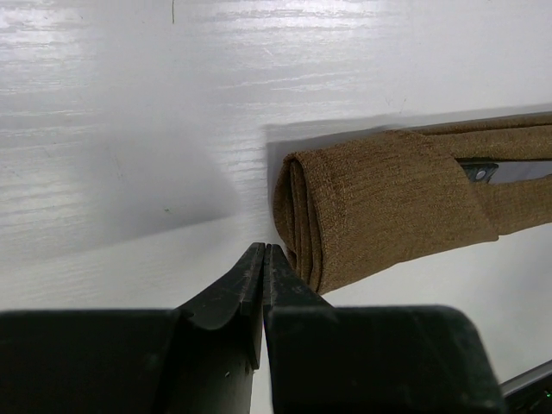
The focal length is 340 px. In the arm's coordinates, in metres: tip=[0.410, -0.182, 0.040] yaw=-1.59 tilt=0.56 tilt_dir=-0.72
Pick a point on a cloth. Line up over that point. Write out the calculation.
Cloth: pixel (363, 206)
Where the gripper would land: (247, 222)
Error right in the image ≈ 0.048 m
Error up in the image ≈ 0.013 m
Image right, in the arm's axes = (cos(yaw), sin(yaw)) = (cos(-1.59), sin(-1.59)) = (-0.019, -1.000)
Image up, in the arm's axes = (-sin(yaw), cos(yaw)) = (1.000, -0.019)
Move = error right × image right + error up × image up = 0.048 × (-0.019, -1.000) + 0.013 × (1.000, -0.019) = (0.012, -0.048) m
Goal = tip + move = (0.410, -0.182) + (0.012, -0.048) = (0.422, -0.230) m
Length of the move = √(0.012² + (-0.048)²) = 0.049 m
Lined up to begin with (within 0.02 m)? 0.049 ≥ 0.02, so no
